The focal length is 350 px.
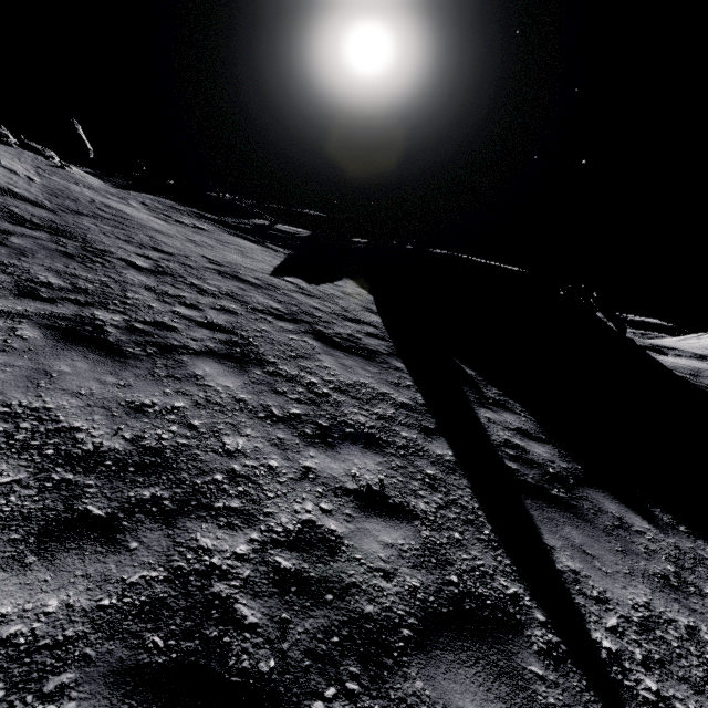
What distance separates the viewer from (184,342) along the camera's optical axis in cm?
513

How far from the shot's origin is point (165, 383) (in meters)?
4.04

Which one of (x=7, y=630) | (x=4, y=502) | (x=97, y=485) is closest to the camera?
(x=7, y=630)

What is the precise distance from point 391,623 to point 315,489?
123 cm

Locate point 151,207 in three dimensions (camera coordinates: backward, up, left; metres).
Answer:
(-17.88, 7.40, 10.25)

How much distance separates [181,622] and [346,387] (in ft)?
12.5

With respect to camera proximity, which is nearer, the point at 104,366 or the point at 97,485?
the point at 97,485

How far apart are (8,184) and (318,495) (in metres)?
12.9

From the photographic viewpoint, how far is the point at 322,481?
3428mm

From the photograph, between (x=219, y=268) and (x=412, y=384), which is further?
(x=219, y=268)

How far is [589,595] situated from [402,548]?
1856 millimetres

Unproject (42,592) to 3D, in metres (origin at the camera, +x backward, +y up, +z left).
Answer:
(-1.90, -1.28, 1.67)

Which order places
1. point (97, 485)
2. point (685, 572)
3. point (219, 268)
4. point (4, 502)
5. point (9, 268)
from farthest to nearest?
point (219, 268) > point (9, 268) > point (685, 572) > point (97, 485) > point (4, 502)

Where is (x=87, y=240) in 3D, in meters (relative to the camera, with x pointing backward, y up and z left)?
(-8.27, 2.65, 6.21)

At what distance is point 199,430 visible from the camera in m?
3.49

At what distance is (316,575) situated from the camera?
2.52m

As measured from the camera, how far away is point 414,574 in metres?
2.81

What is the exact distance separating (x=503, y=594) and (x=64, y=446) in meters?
3.75

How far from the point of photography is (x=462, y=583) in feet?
9.48

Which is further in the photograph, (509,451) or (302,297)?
(302,297)

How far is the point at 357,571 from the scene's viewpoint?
8.73 ft

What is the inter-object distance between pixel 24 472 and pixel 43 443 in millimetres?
328

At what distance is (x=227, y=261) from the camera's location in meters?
11.3
